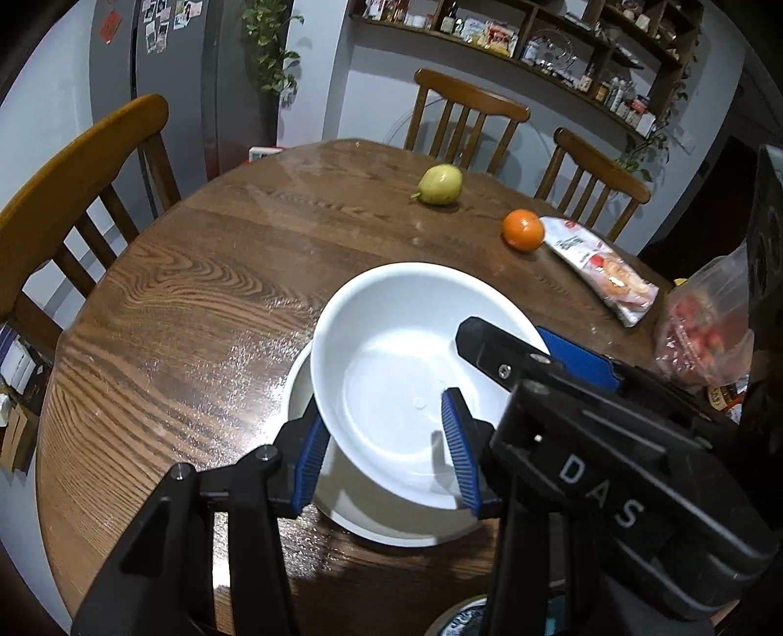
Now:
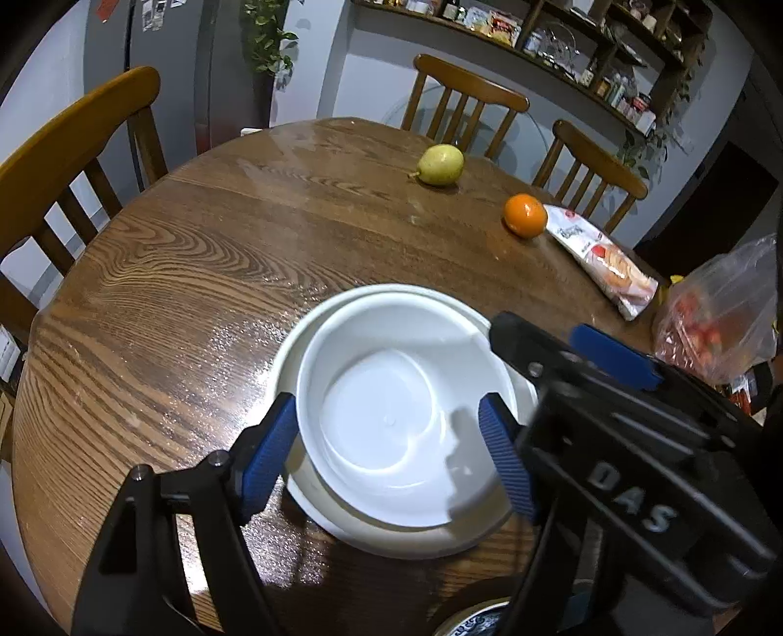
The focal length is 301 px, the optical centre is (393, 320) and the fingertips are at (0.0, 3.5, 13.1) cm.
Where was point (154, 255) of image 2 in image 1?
[174, 280]
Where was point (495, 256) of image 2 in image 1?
[493, 272]
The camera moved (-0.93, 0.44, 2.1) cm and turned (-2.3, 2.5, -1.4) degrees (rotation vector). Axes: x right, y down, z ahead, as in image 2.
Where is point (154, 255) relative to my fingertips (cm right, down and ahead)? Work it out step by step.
Match in image 1: (174, 280)
Lens distortion: too large to triangulate
Depth ≈ 19.5 cm
Right of the camera ≈ -20.7 cm
Down from the camera ≈ -5.6 cm
Offset = (right, down, depth) - fingertips = (-20.7, -5.6, 19.5) - (0.0, 3.5, 13.1) = (-20.7, -9.1, 6.4) cm
Is that point where the fingertips would close? no
